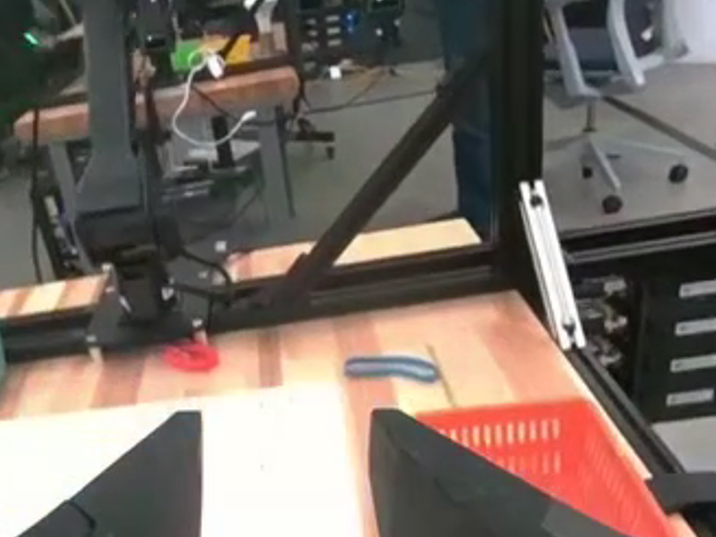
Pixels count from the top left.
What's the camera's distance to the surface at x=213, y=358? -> 65.0 cm
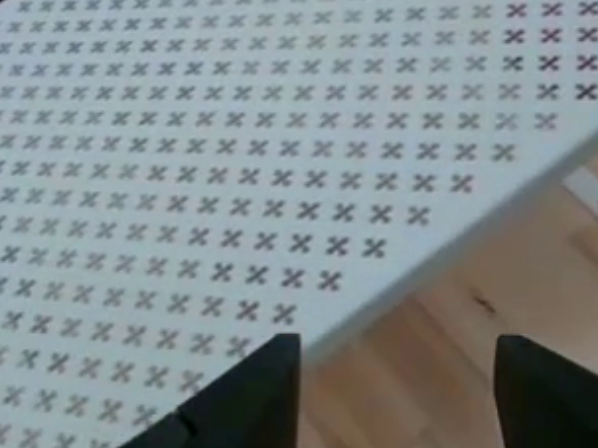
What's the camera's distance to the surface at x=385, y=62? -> 21.8 cm
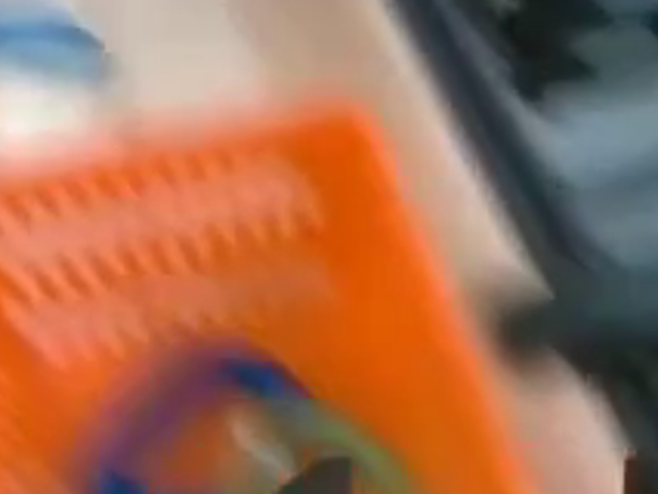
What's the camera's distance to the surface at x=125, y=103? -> 33.6 cm
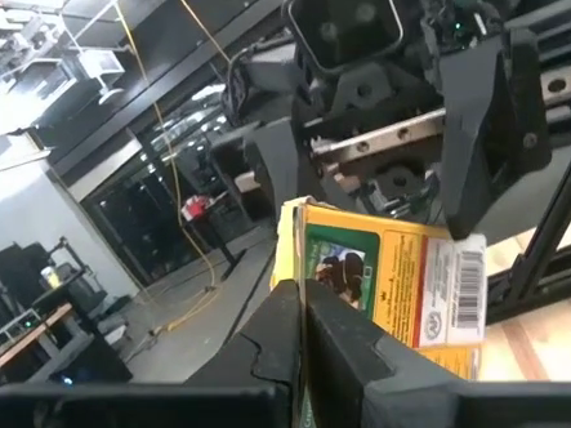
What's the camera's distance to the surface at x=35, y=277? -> 371.8 cm
